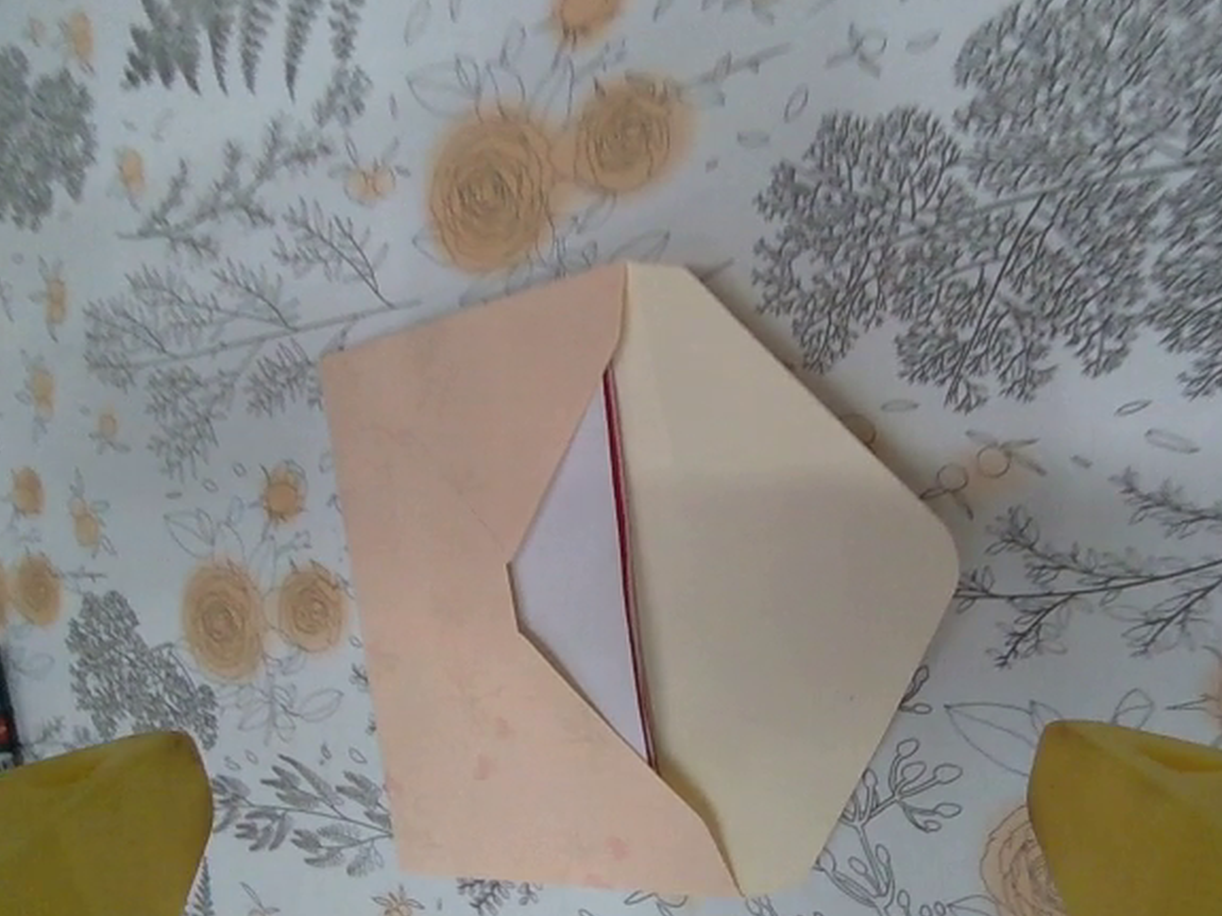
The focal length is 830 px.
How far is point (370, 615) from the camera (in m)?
0.255
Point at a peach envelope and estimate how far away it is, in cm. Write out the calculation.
Pixel: (795, 577)
Opposite edges: (605, 269), (707, 894)
Span in pixels = sqrt((707 - 605)**2 + (894 - 269)**2) = 633 px
Real span ~ 16.2 cm
Depth = focal length * real span / span in pixels = 830 * 16.2 / 633 = 21.2 cm
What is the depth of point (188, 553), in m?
0.290
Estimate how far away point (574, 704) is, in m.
0.224
